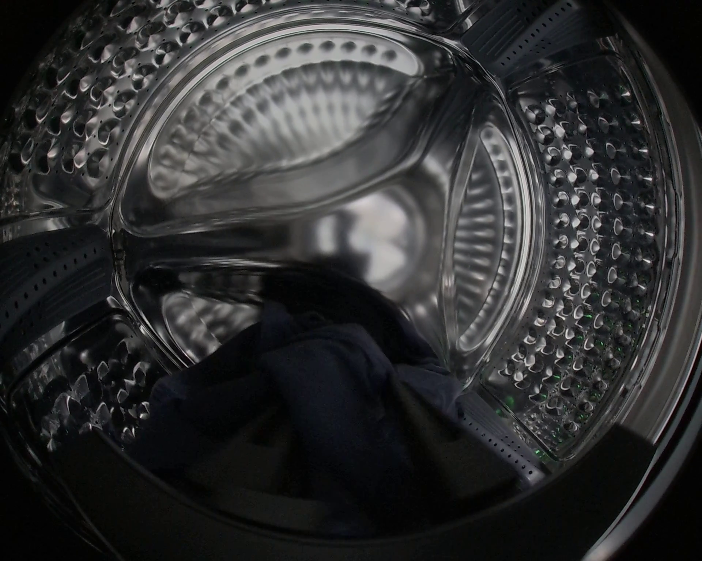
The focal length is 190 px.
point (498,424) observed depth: 0.160 meters
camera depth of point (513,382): 0.193 meters
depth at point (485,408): 0.189 meters
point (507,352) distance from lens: 0.214 meters
